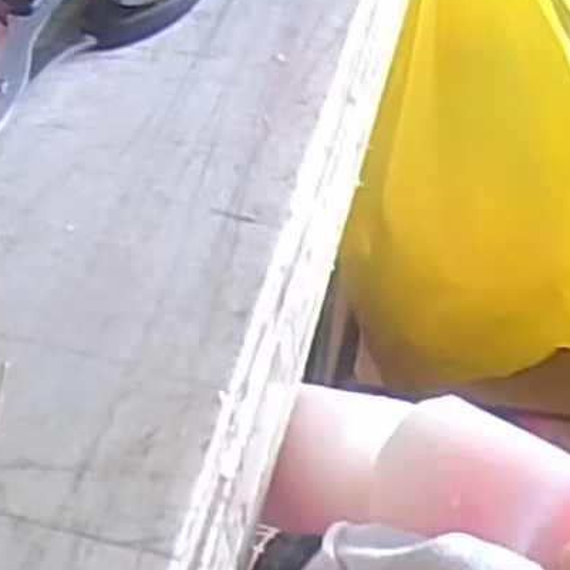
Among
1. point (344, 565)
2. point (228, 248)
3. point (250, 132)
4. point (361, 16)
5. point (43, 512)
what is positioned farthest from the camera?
point (361, 16)

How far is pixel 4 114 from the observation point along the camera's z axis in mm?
283

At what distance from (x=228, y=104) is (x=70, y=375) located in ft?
0.330

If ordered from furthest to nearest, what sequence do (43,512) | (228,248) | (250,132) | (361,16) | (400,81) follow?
(400,81), (361,16), (250,132), (228,248), (43,512)

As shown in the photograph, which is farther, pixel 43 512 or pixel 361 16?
pixel 361 16

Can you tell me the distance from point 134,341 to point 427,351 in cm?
44.9

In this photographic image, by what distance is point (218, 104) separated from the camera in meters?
0.292

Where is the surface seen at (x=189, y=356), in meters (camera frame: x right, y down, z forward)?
(-0.021, 0.015, 0.232)

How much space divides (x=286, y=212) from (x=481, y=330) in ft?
1.258

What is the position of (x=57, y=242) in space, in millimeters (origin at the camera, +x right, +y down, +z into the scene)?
(-54, -10, 253)

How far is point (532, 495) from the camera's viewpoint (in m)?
0.226

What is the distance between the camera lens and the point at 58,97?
291mm

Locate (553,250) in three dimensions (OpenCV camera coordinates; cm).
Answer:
(14.7, -1.9, 59.0)

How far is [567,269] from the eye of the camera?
587 millimetres

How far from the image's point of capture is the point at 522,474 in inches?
9.03

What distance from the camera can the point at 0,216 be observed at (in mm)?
258

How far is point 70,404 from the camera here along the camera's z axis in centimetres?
22.1

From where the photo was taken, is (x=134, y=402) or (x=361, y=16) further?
(x=361, y=16)

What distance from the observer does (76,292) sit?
24.3cm

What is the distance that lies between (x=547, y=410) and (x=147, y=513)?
71.0 centimetres

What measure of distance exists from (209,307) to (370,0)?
143 mm

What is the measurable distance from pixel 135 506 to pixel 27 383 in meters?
0.038

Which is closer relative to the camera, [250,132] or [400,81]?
[250,132]
